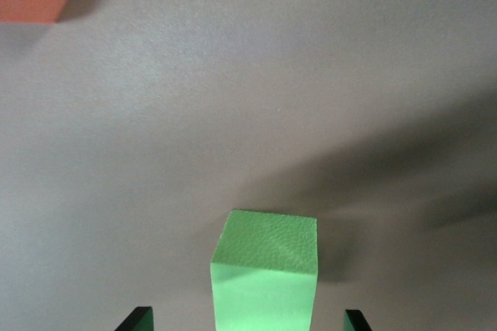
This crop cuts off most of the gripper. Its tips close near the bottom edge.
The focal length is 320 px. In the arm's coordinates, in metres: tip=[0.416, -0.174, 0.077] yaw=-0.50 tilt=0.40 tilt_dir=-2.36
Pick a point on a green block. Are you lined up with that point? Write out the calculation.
Green block: at (265, 274)
Spot straight below the gripper: (257, 288)
Error right in the image: about 0.005 m
Error up in the image: about 0.010 m
Image right, in the arm's axes = (cos(yaw), sin(yaw)) = (cos(-0.50), sin(-0.50)) = (0.878, -0.479)
Image up, in the arm's axes = (-sin(yaw), cos(yaw)) = (0.479, 0.878)
Move = error right * image right + error up * image up = 0.005 * (0.878, -0.479) + 0.010 * (0.479, 0.878) = (0.009, 0.006) m
New position = tip + move = (0.416, -0.174) + (0.009, 0.006) = (0.425, -0.168) m
Distance to move = sqrt(0.009^2 + 0.006^2) = 0.011 m
Lined up (within 0.02 m)? 0.011 < 0.02, so yes
